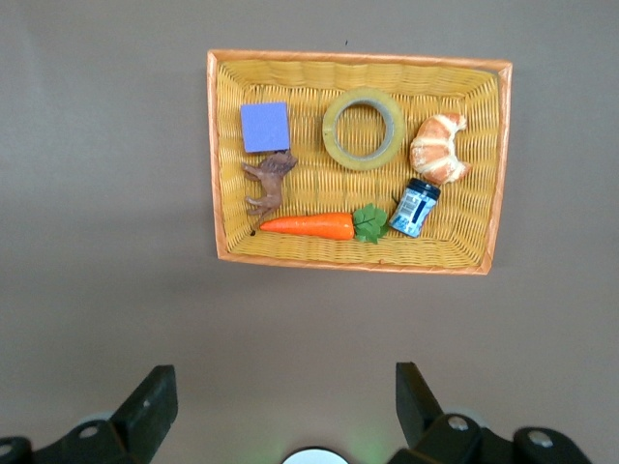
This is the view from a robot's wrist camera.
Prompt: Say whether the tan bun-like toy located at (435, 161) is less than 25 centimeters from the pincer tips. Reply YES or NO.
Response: NO

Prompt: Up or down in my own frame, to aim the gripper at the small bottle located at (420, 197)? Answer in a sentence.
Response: In the gripper's frame, the vertical direction toward the small bottle located at (420, 197) is up.

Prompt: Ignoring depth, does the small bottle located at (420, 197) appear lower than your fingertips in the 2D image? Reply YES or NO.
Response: NO.

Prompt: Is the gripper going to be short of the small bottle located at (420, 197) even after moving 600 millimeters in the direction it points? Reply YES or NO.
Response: NO

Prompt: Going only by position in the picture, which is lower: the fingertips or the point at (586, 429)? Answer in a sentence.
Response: In the picture, the point at (586, 429) appears lower than the fingertips.

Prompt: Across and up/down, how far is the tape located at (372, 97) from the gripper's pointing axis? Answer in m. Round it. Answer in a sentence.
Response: Aligning the claw with the tape located at (372, 97) in gripper coordinates takes 0.10 meters right and 0.20 meters up.

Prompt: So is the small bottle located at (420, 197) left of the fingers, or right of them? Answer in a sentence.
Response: From the hand's current position, the small bottle located at (420, 197) is to the right.

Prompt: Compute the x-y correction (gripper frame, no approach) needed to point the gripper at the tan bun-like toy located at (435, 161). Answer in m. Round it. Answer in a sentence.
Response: In the gripper's own frame, pointing the fingers straight at the tan bun-like toy located at (435, 161) calls for a shift of 0.19 meters right and 0.12 meters up.

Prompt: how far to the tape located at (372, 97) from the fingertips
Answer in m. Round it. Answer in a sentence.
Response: The tape located at (372, 97) lies roughly 0.42 meters from the fingertips.

